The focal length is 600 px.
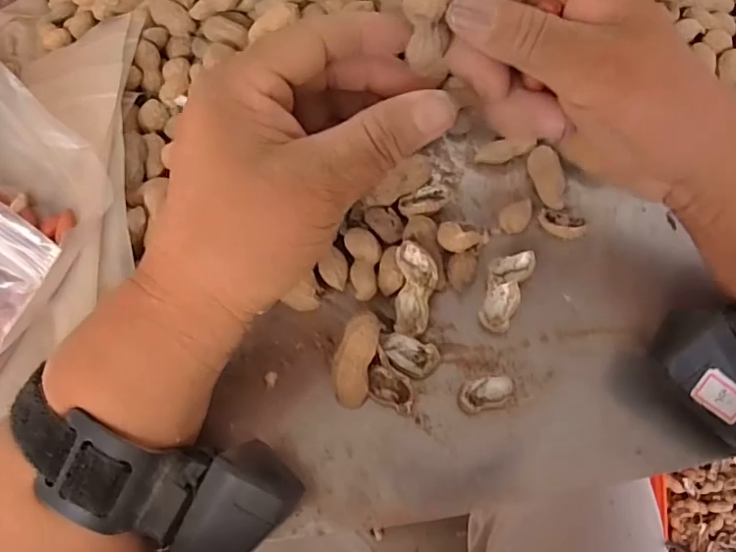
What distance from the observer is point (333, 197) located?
185mm

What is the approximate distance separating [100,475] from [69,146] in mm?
169

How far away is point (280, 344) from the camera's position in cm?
25.4

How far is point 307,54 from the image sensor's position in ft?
0.623

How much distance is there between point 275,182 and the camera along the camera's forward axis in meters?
0.179

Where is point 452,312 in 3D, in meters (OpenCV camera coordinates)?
(0.036, 0.015, 0.257)

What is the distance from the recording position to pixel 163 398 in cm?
18.4

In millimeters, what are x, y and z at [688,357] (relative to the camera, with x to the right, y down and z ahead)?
(117, 25, 196)

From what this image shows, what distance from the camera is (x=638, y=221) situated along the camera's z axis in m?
0.261

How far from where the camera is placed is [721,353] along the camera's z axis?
0.637ft

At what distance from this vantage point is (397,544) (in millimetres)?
934

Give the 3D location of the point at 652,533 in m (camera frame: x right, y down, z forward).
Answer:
(0.257, 0.218, 0.456)

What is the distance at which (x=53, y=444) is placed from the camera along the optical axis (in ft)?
0.568
